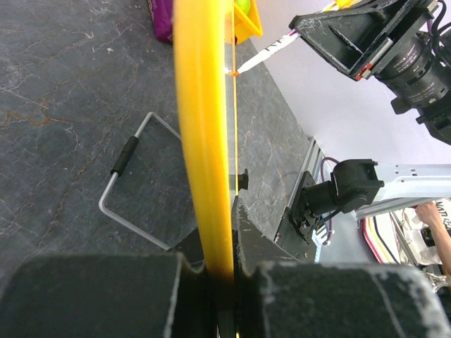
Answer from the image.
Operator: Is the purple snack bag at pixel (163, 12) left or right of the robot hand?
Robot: Left.
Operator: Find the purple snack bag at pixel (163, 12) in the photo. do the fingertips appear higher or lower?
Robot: Lower.
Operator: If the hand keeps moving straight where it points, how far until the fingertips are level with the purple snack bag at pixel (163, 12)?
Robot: About 34.2cm.
